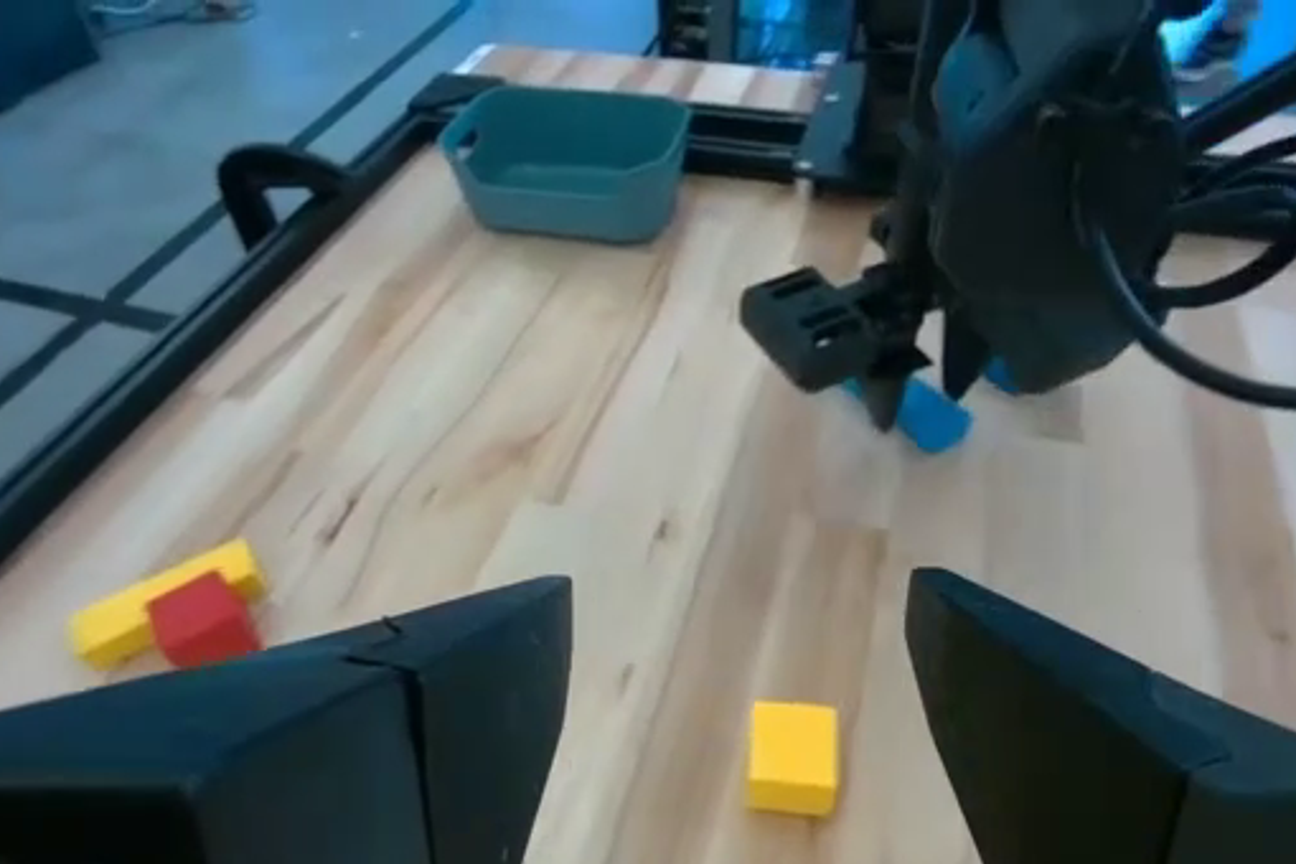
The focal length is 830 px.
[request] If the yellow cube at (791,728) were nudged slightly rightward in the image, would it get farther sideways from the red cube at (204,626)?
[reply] yes
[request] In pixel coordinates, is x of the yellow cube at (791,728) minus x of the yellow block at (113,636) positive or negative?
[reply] positive
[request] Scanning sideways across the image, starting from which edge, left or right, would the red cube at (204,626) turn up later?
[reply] right
